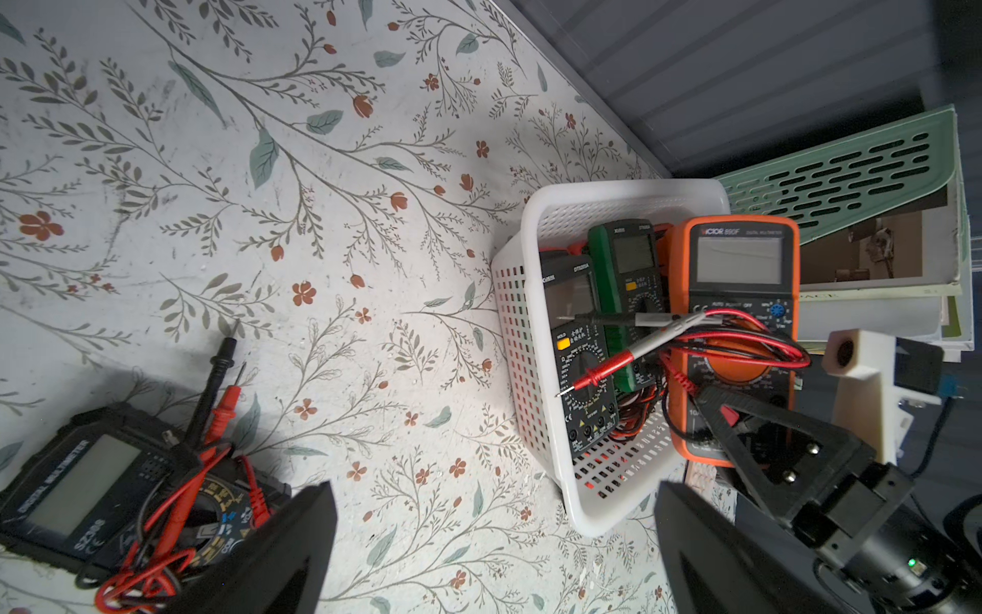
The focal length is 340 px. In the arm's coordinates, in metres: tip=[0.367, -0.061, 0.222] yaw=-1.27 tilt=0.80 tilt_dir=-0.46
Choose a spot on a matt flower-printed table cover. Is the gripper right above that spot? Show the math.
Matt flower-printed table cover: pixel (281, 167)
Going straight down, the gripper lands at: (335, 397)
Error right in the picture ≈ -0.041 m
Error up in the picture ≈ 0.157 m
Picture right, in the arm's axes = (cos(yaw), sin(yaw)) = (cos(-1.27), sin(-1.27)) = (0.296, -0.955)
Picture up, in the arm's axes = (-sin(yaw), cos(yaw)) = (0.955, 0.296)
Move = error right · picture right + error up · picture up = -0.041 · (0.296, -0.955) + 0.157 · (0.955, 0.296) = (0.138, 0.086) m
New position = tip + move = (0.367, -0.061) + (0.138, 0.086) = (0.505, 0.025) m
Length of the move = √(0.138² + 0.086²) = 0.163 m
Lined up (within 0.02 m)? 0.163 ≥ 0.02, so no
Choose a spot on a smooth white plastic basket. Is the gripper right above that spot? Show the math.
Smooth white plastic basket: pixel (605, 480)
Going straight down, the gripper lands at: (335, 397)
Error right in the picture ≈ 0.206 m
Error up in the picture ≈ -0.076 m
Picture right, in the arm's axes = (cos(yaw), sin(yaw)) = (cos(-1.27), sin(-1.27)) = (0.296, -0.955)
Picture up, in the arm's axes = (-sin(yaw), cos(yaw)) = (0.955, 0.296)
Move = error right · picture right + error up · picture up = 0.206 · (0.296, -0.955) + (-0.076) · (0.955, 0.296) = (-0.012, -0.219) m
New position = tip + move = (0.367, -0.061) + (-0.012, -0.219) = (0.355, -0.280) m
Length of the move = √((-0.012)² + (-0.219)²) = 0.219 m
Lined up (within 0.02 m)? 0.219 ≥ 0.02, so no
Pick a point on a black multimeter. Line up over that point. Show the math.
Black multimeter: pixel (104, 489)
Going straight down, the gripper lands at: (335, 397)
Error right in the picture ≈ -0.114 m
Error up in the picture ≈ -0.030 m
Picture right, in the arm's axes = (cos(yaw), sin(yaw)) = (cos(-1.27), sin(-1.27)) = (0.296, -0.955)
Picture up, in the arm's axes = (-sin(yaw), cos(yaw)) = (0.955, 0.296)
Move = error right · picture right + error up · picture up = -0.114 · (0.296, -0.955) + (-0.030) · (0.955, 0.296) = (-0.062, 0.100) m
New position = tip + move = (0.367, -0.061) + (-0.062, 0.100) = (0.305, 0.039) m
Length of the move = √((-0.062)² + 0.100²) = 0.118 m
Lined up before the move (within 0.02 m)? 0.118 ≥ 0.02, so no
